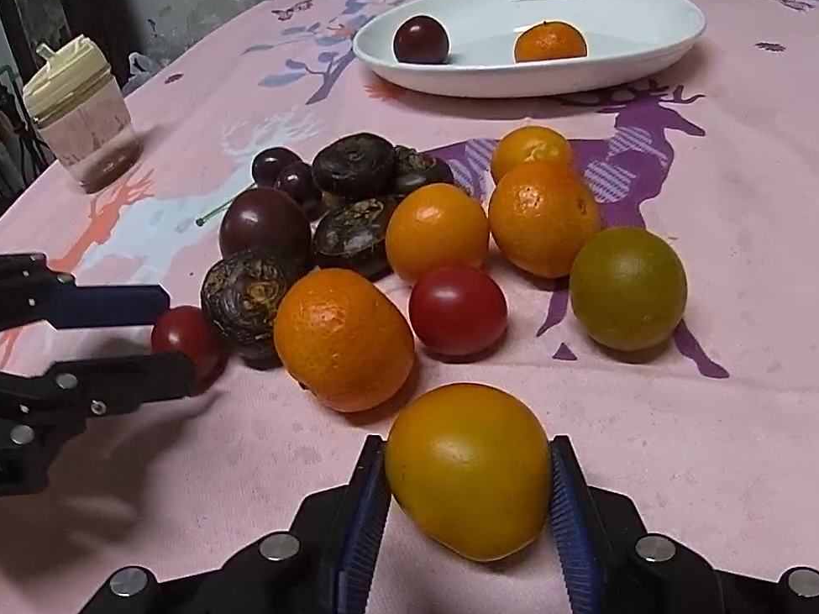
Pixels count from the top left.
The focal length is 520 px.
Teleop here, how wide is the orange at (342,337) so I can set the jaws?
Answer: 0.044 m
Using depth, how far is the orange at (342,337) from the jar at (76,106)?
Answer: 0.357 m
